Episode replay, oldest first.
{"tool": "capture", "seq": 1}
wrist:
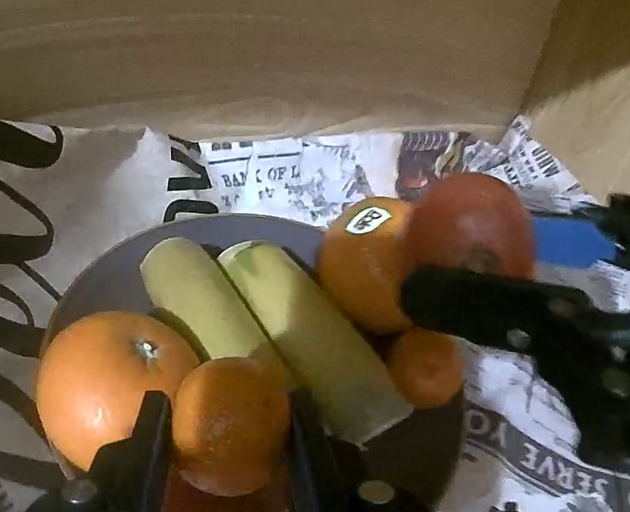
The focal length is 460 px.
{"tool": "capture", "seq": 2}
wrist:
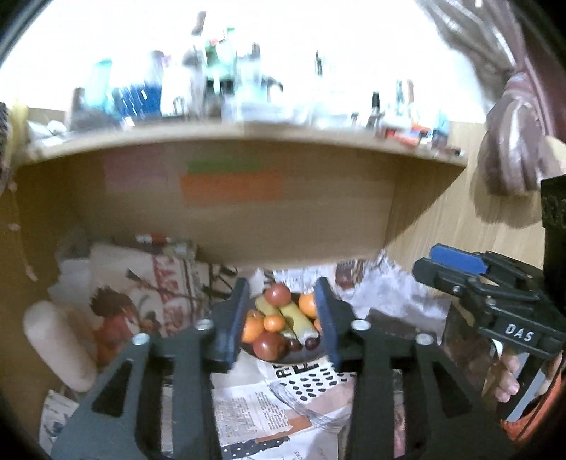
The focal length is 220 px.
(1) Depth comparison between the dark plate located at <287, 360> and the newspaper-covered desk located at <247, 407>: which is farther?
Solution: the dark plate
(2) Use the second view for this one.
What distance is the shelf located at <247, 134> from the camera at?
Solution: about 0.195 metres
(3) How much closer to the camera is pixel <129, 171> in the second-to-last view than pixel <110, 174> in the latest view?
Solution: 0.092 metres
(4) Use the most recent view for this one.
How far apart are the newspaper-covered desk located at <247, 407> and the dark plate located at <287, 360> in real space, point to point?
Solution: about 0.101 metres
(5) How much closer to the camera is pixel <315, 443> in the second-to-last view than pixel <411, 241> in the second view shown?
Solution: 0.389 metres
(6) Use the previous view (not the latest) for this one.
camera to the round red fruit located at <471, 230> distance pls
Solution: about 0.128 metres
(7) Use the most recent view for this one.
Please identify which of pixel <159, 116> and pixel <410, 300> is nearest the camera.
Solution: pixel <159, 116>
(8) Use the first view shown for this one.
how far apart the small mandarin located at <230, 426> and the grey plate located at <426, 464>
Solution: about 0.125 metres
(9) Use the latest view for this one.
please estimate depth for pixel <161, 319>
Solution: about 0.312 metres
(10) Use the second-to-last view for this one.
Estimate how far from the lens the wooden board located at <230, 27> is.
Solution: about 0.249 metres
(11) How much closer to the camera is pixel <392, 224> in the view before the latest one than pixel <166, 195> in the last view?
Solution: 0.177 metres
